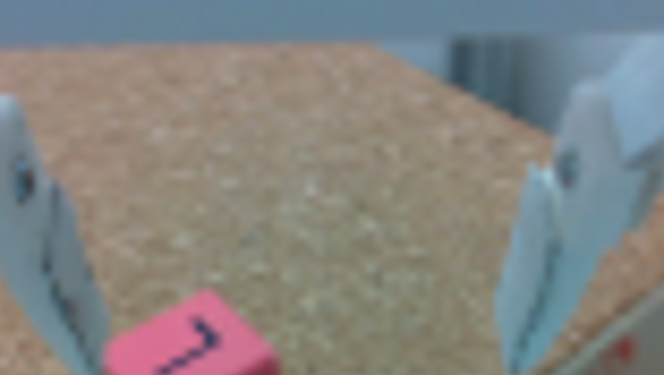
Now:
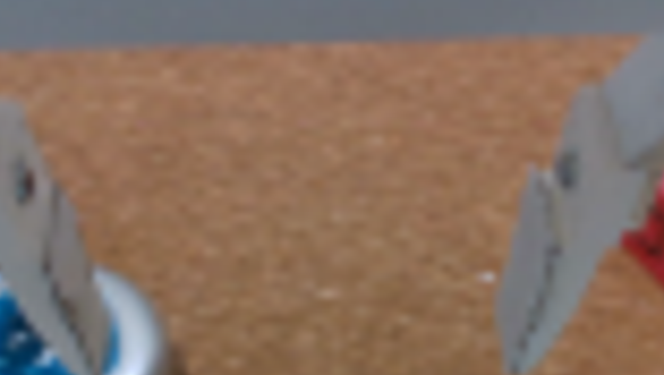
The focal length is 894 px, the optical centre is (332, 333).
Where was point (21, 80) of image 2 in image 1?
out of view
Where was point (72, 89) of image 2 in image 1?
out of view
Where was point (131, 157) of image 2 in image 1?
out of view
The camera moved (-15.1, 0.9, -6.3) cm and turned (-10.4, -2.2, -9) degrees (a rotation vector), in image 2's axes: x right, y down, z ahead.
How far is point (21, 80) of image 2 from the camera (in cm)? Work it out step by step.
Same point in image 1: out of view, so can't triangulate
Depth: about 37.0 cm
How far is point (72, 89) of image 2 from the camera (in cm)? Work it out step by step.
Same point in image 1: out of view, so can't triangulate
Depth: about 36.7 cm
